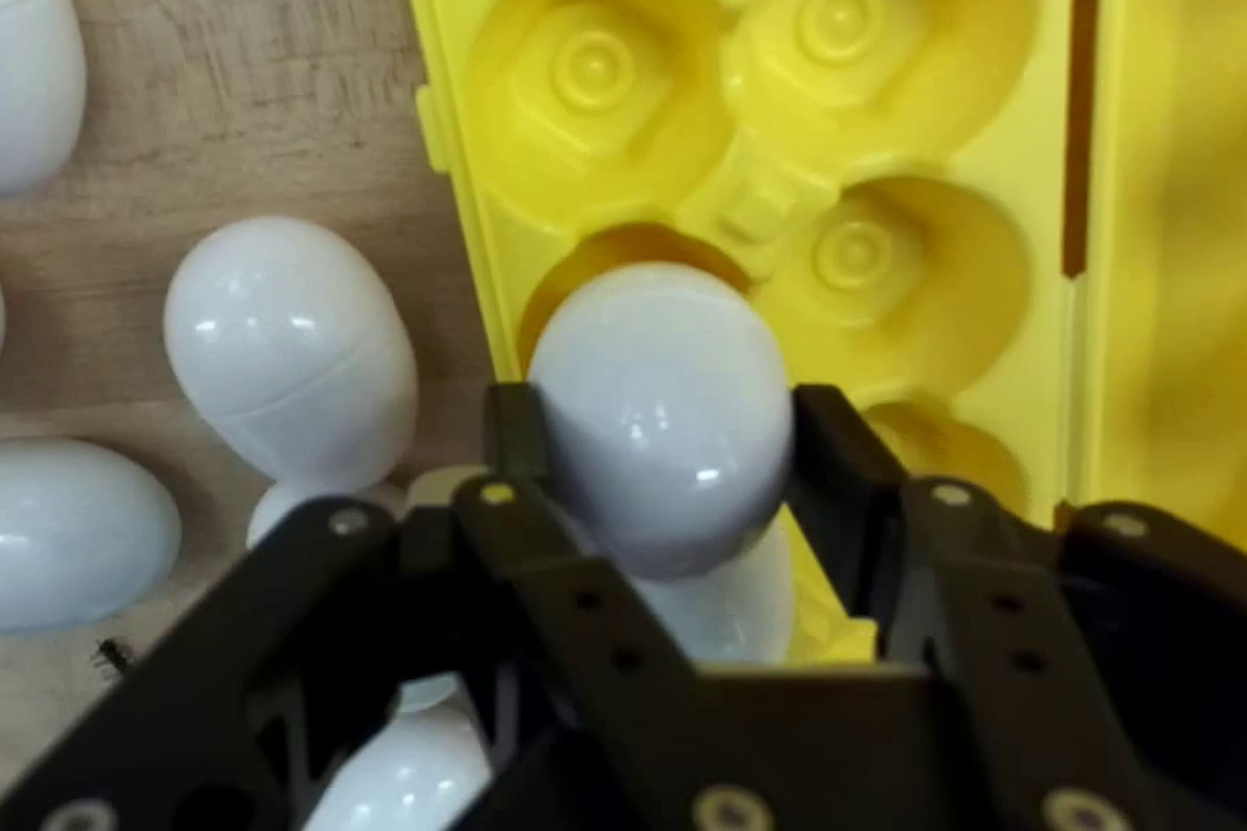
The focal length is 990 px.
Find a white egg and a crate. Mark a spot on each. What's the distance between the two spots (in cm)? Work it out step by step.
White egg: at (663, 364), depth ≈ 15.4 cm
Crate: at (751, 100), depth ≈ 17.2 cm
Difference in the image plane ≈ 4.9 cm
Depth difference = 17.2 − 15.4 = 1.8 cm
Distance = √(difference in the image plane² + depth difference²) = √(4.9² + 1.8²) = 5.2 cm
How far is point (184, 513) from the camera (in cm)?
25.5
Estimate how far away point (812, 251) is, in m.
0.199
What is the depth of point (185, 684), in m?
0.091
